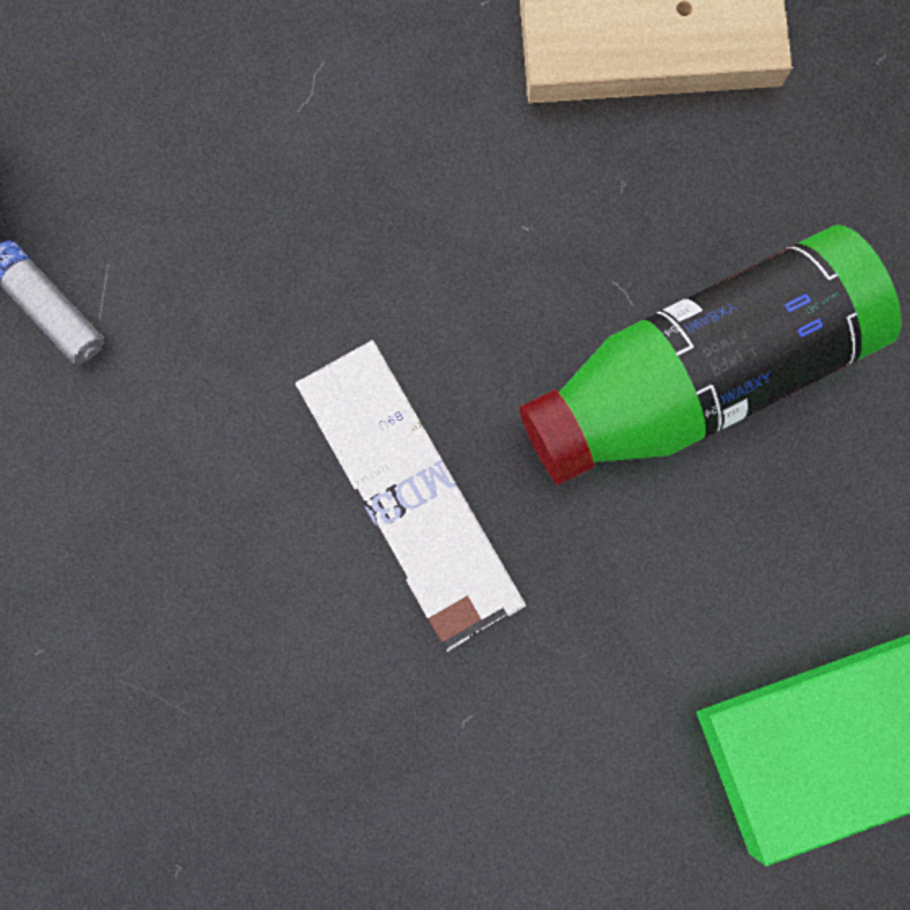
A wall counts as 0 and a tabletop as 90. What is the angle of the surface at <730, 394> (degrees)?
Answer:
49
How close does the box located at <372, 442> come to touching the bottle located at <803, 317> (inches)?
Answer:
1.2
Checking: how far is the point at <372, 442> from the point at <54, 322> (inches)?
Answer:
4.8
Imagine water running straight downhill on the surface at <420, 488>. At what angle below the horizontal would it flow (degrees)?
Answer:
0
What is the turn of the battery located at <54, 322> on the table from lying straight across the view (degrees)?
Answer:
46
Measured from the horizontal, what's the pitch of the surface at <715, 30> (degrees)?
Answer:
0
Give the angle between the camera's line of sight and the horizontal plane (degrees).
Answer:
81
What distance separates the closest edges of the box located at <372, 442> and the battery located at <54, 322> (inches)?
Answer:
2.9
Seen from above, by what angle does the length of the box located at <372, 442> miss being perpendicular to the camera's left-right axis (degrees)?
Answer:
28
